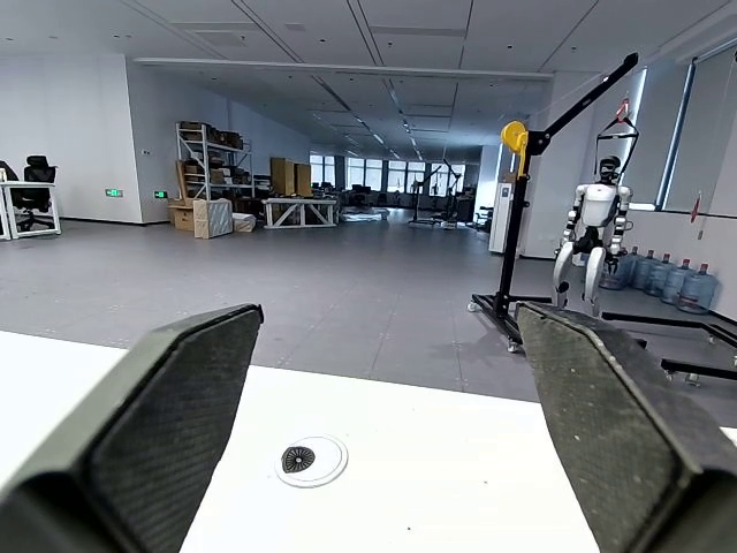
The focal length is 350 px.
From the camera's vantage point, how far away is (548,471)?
0.298m

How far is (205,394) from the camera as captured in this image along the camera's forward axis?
7.3 cm

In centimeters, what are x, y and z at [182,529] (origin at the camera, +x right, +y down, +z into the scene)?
(-3.7, 4.4, 6.5)

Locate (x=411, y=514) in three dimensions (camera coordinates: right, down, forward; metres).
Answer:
(0.021, 0.159, 0.251)

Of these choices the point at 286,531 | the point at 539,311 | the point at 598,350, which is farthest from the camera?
the point at 286,531

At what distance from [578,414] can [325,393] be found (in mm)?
343

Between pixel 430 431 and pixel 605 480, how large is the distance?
0.291 m

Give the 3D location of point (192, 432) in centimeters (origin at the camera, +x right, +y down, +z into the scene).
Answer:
(-3.7, 2.7, 6.9)

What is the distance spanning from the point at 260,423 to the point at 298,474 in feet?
0.248

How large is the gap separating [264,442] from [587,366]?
0.306 meters

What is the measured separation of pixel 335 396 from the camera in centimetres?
38.3

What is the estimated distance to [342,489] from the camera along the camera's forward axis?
26.8cm

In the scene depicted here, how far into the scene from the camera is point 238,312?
8.8 cm

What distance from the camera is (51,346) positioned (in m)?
0.451

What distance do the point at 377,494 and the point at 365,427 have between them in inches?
3.01

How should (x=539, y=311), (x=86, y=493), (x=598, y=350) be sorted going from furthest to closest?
(x=539, y=311) > (x=598, y=350) > (x=86, y=493)

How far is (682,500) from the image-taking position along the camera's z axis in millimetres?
47

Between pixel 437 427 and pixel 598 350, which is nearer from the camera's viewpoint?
pixel 598 350

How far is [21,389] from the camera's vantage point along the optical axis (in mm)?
357

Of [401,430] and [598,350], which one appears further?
[401,430]

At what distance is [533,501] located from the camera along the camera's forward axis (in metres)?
0.267

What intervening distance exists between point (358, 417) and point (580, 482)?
30.0 centimetres

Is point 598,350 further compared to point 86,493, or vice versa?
point 598,350
